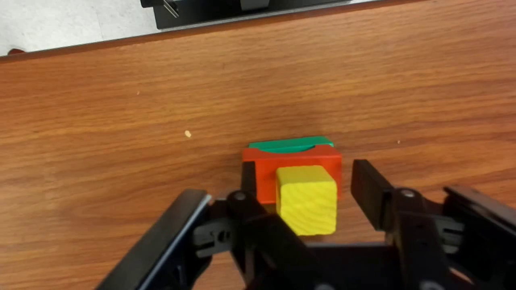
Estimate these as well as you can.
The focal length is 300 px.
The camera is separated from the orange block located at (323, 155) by 7.0 inches.
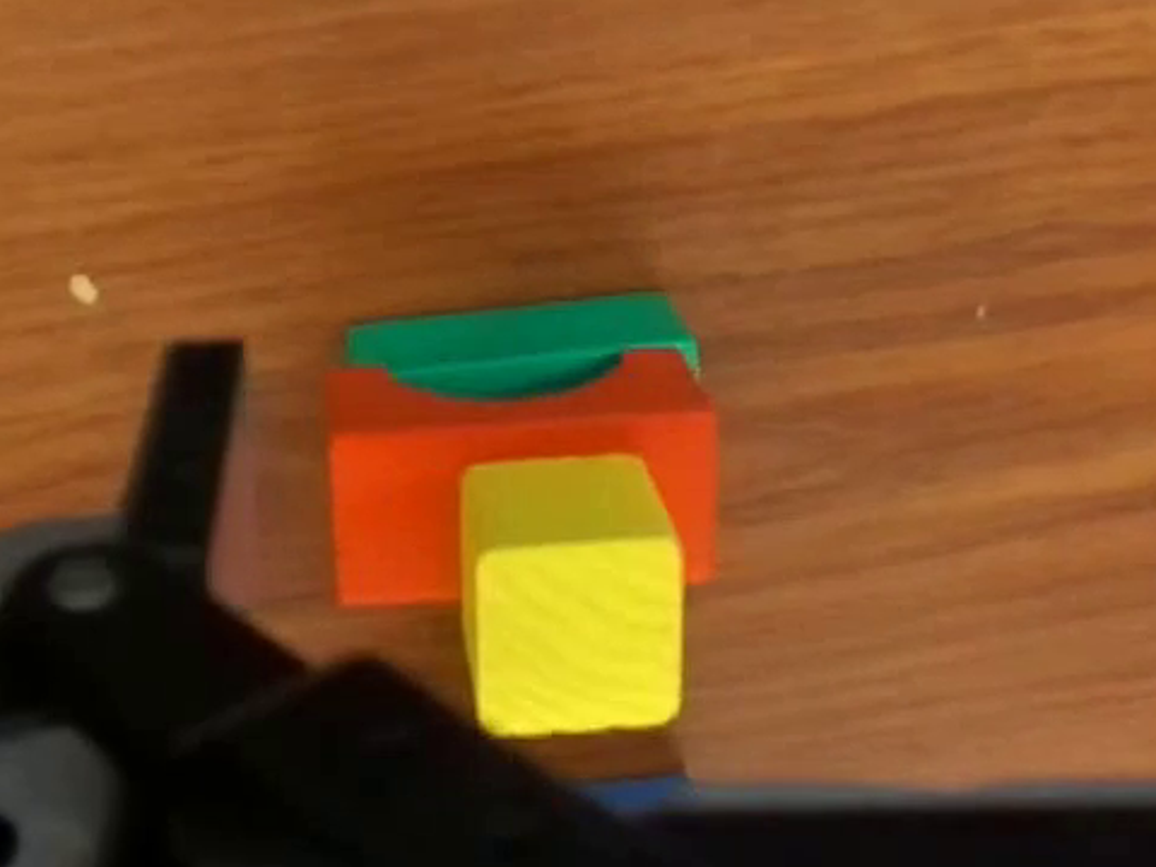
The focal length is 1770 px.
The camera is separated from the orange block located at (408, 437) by 10.5 inches.
